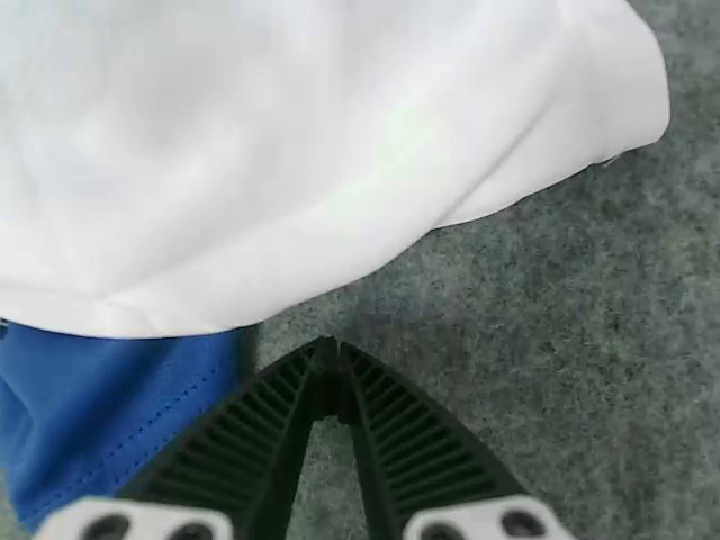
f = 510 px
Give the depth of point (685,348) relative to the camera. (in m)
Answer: It's 0.141 meters away.
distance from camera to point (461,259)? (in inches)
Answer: Somewhere near 5.6 inches.
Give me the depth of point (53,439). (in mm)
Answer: About 120 millimeters from the camera.
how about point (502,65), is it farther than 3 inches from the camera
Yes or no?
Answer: yes
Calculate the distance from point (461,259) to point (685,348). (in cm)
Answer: Best guess: 6.6 centimeters.
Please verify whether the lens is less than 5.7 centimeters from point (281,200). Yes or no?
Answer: no
